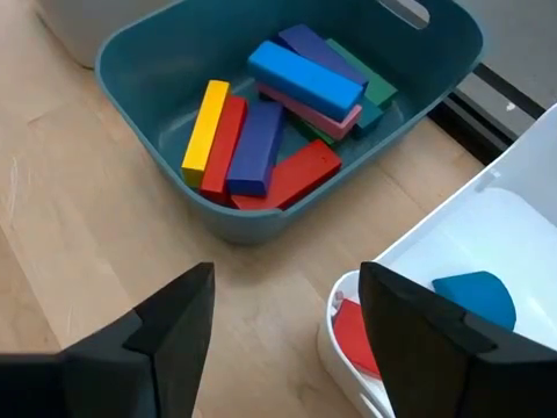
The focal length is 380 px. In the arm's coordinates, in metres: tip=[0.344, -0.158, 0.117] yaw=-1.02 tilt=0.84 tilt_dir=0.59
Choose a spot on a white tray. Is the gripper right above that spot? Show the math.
White tray: at (526, 226)
Going straight down, the gripper lands at: (277, 340)
Error right in the image ≈ 0.165 m
Error up in the image ≈ 0.070 m
Image right, in the arm's axes = (cos(yaw), sin(yaw)) = (cos(-1.02), sin(-1.02)) = (0.523, -0.852)
Image up, in the arm's axes = (-sin(yaw), cos(yaw)) = (0.852, 0.523)
Move = error right * image right + error up * image up = 0.165 * (0.523, -0.852) + 0.070 * (0.852, 0.523) = (0.146, -0.104) m
New position = tip + move = (0.344, -0.158) + (0.146, -0.104) = (0.490, -0.262) m
Distance to move = sqrt(0.146^2 + (-0.104)^2) = 0.179 m
Lined up (within 0.02 m)? 0.179 >= 0.02, so no
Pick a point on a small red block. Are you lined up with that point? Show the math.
Small red block: at (211, 189)
Going straight down, the gripper lands at: (277, 340)
Error right in the image ≈ -0.039 m
Error up in the image ≈ 0.082 m
Image right, in the arm's axes = (cos(yaw), sin(yaw)) = (cos(-1.02), sin(-1.02)) = (0.523, -0.852)
Image up, in the arm's axes = (-sin(yaw), cos(yaw)) = (0.852, 0.523)
Move = error right * image right + error up * image up = -0.039 * (0.523, -0.852) + 0.082 * (0.852, 0.523) = (0.049, 0.076) m
New position = tip + move = (0.344, -0.158) + (0.049, 0.076) = (0.393, -0.082) m
Distance to move = sqrt(0.049^2 + 0.076^2) = 0.090 m
Lined up (within 0.02 m)? 0.090 >= 0.02, so no
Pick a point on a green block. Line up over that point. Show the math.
Green block: at (380, 91)
Going straight down, the gripper lands at: (277, 340)
Error right in the image ≈ 0.079 m
Error up in the image ≈ 0.171 m
Image right, in the arm's axes = (cos(yaw), sin(yaw)) = (cos(-1.02), sin(-1.02)) = (0.523, -0.852)
Image up, in the arm's axes = (-sin(yaw), cos(yaw)) = (0.852, 0.523)
Move = error right * image right + error up * image up = 0.079 * (0.523, -0.852) + 0.171 * (0.852, 0.523) = (0.187, 0.022) m
New position = tip + move = (0.344, -0.158) + (0.187, 0.022) = (0.531, -0.136) m
Distance to move = sqrt(0.187^2 + 0.022^2) = 0.188 m
Lined up before moving (within 0.02 m)? 0.188 >= 0.02, so no
